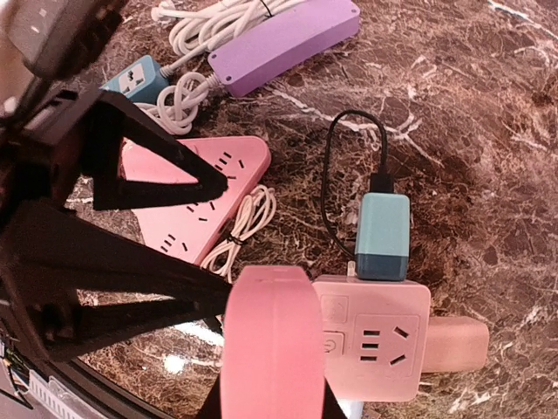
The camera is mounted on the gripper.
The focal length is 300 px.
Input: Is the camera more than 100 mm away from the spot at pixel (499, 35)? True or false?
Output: True.
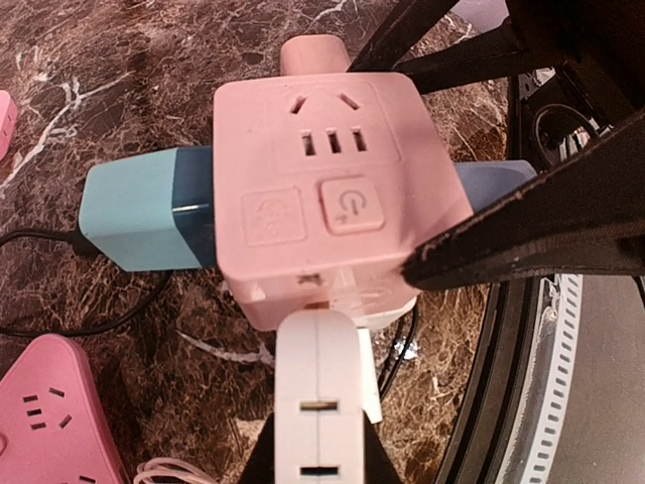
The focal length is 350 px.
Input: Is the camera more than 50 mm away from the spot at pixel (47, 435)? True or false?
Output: True.
